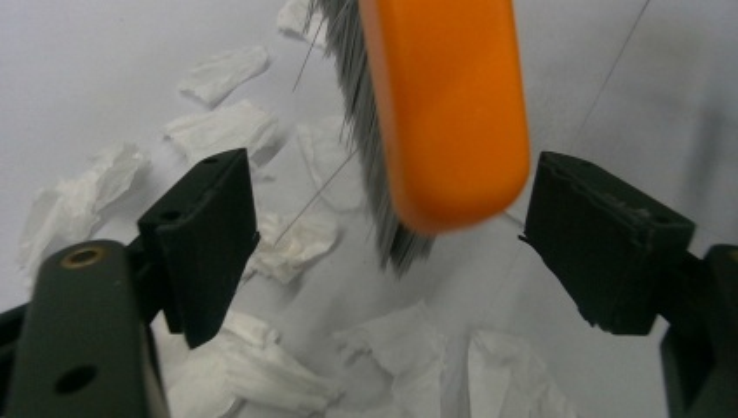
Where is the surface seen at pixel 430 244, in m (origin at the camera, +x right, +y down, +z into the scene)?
(0.028, 0.016, 0.170)

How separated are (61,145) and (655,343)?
0.29 m

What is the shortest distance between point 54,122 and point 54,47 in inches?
2.67

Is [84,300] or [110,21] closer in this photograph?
[84,300]

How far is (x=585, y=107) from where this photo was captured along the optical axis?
22.0cm

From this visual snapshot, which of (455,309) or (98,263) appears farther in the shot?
(455,309)

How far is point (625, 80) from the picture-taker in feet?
0.76

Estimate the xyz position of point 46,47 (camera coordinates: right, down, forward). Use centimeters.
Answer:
(-20.2, -10.1, 23.5)

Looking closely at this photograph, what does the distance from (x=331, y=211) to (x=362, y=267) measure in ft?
0.10

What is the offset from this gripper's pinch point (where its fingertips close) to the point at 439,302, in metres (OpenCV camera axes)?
(0.025, 0.044, 0.052)

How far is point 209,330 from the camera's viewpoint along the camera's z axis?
0.08 m

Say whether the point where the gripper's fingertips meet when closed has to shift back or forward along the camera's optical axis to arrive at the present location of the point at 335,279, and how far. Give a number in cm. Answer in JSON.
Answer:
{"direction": "forward", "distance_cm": 5.6}

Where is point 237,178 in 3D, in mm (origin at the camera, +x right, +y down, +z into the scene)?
(-33, -8, 96)

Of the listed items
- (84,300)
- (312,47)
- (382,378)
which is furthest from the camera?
(312,47)

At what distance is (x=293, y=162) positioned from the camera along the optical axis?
195mm

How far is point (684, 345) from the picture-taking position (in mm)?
69

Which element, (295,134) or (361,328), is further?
(295,134)

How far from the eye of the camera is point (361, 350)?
147 mm

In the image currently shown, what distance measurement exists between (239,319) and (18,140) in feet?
0.53

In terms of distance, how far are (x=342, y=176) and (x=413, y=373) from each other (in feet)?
0.32

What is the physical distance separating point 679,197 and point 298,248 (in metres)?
0.19

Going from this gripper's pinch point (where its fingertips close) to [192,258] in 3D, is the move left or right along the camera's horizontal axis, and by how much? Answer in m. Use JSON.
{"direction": "left", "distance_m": 0.040}

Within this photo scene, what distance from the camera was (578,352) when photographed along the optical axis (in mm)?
150

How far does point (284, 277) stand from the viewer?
0.528 feet

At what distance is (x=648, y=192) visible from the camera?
191 millimetres

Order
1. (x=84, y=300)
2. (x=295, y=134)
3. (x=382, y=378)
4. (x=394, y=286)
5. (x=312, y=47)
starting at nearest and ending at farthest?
(x=84, y=300) → (x=382, y=378) → (x=394, y=286) → (x=295, y=134) → (x=312, y=47)

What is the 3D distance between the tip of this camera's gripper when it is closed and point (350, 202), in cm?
7.6
